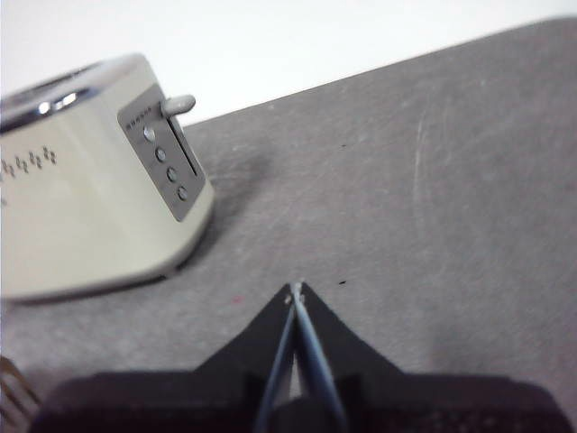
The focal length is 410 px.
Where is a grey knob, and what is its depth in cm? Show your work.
Location: (181, 104)
Edges: (160, 110), (195, 99)
Apparent span = sqrt((195 - 160)^2 + (110 - 99)^2) = 37 px
Real span ≈ 3.3 cm
Distance = focal length * real span / apparent span = 410 * 3.3 / 37 = 36.6 cm
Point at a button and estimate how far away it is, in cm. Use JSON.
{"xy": [181, 191], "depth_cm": 38.8}
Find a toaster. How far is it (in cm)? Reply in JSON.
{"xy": [109, 194], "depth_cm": 33.2}
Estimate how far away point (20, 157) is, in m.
0.312
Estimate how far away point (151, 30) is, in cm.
71.8
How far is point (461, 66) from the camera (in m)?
0.592
